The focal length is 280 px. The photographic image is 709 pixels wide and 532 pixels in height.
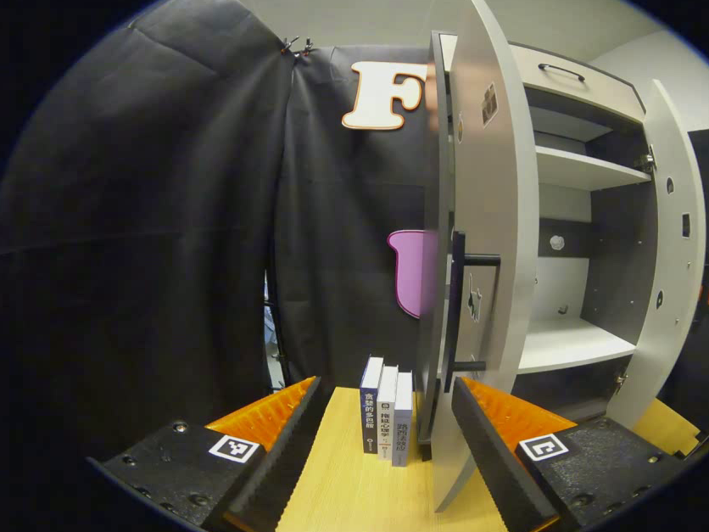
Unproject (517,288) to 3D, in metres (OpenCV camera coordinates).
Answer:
(0.097, 0.016, 0.141)

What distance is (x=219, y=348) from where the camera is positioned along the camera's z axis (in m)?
0.506

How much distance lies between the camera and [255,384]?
63.4 centimetres

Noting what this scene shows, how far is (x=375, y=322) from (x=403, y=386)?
0.286 meters

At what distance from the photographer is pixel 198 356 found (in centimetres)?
44.0

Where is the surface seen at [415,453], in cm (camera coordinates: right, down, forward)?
(13.1, 52.3, 50.1)

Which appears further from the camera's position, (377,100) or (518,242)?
(377,100)

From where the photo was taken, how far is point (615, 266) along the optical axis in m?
0.443

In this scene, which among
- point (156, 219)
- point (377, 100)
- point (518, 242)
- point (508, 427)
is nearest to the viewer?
point (508, 427)

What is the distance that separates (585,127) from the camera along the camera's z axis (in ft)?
1.338

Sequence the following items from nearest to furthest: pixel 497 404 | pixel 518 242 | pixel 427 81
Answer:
1. pixel 497 404
2. pixel 518 242
3. pixel 427 81

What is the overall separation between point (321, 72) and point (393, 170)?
478mm

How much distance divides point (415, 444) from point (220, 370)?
500 mm

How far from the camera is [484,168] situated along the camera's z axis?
20.0cm

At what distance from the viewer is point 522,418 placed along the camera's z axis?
82 mm

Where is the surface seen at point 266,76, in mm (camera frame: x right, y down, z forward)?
(-266, -586, 548)

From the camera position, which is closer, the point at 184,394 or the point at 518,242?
the point at 518,242

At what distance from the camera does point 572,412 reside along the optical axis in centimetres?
39.0

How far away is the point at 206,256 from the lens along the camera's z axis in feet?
1.560

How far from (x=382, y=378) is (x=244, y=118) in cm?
75.1

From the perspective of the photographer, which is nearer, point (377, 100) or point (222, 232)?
point (222, 232)

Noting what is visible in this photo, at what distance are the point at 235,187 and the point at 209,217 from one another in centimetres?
11.3

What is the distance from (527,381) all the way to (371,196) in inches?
29.15
